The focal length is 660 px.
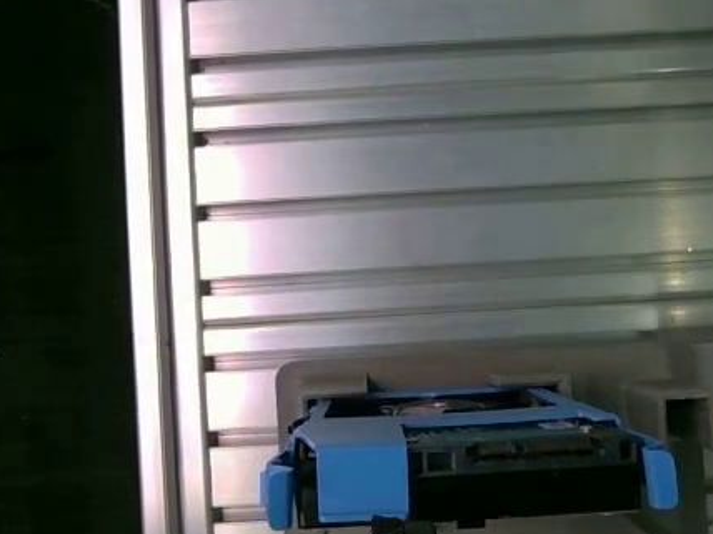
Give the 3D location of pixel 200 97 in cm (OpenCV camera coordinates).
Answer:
(-8.3, -9.1, 35.5)

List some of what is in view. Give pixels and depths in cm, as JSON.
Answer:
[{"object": "disk", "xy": [473, 454], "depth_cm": 18.9}]

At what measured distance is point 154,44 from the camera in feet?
1.194

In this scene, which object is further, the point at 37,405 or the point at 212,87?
the point at 37,405

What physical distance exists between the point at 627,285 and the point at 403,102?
0.502 feet

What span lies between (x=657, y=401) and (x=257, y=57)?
0.265 meters

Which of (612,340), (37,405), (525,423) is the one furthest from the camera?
(37,405)

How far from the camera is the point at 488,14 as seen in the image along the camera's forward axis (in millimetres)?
355

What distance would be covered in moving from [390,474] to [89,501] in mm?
1120

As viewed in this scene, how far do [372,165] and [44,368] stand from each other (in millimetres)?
1003

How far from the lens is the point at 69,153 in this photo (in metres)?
1.177

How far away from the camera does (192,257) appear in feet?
1.145

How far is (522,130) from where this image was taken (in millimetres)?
351

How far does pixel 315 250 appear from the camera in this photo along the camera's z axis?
0.349 meters

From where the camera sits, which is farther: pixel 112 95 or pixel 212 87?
pixel 112 95

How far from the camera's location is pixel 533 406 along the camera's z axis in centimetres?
26.2

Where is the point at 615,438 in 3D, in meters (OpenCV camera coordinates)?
(0.076, 0.050, 0.190)

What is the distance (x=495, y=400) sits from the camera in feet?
0.962
